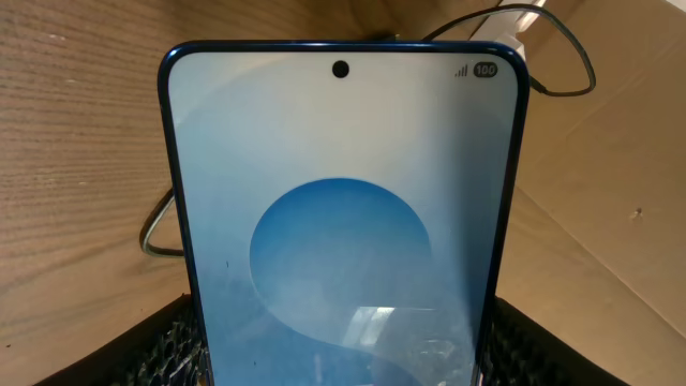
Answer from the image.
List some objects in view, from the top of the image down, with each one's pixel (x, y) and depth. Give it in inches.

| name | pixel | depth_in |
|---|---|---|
| black cable | [149, 225] | 8.9 |
| cardboard box | [595, 254] | 28.1 |

